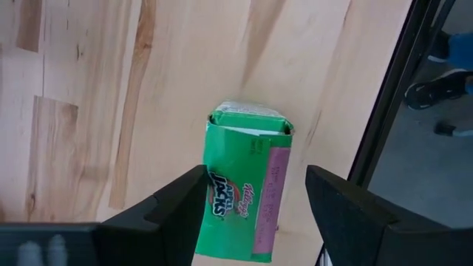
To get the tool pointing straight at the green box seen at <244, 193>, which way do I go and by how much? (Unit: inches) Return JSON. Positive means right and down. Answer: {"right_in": -0.3, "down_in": 0.2}
